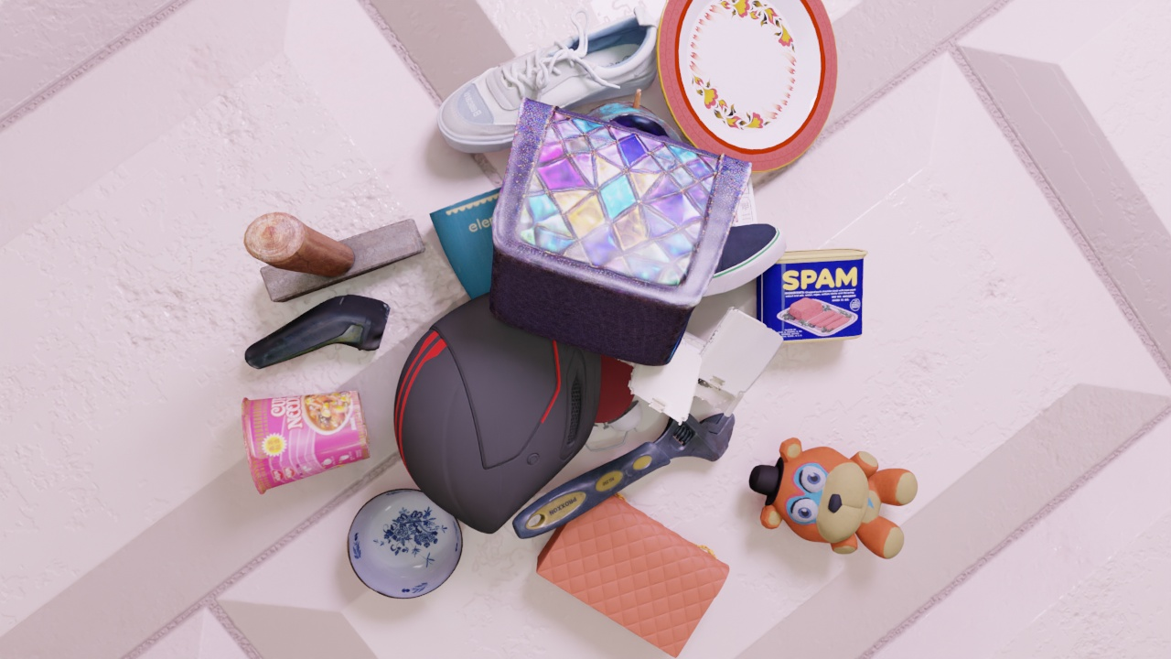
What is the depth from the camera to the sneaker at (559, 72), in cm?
83.5
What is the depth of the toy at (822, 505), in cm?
89.7
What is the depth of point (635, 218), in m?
0.67
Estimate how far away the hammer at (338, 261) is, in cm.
72.4
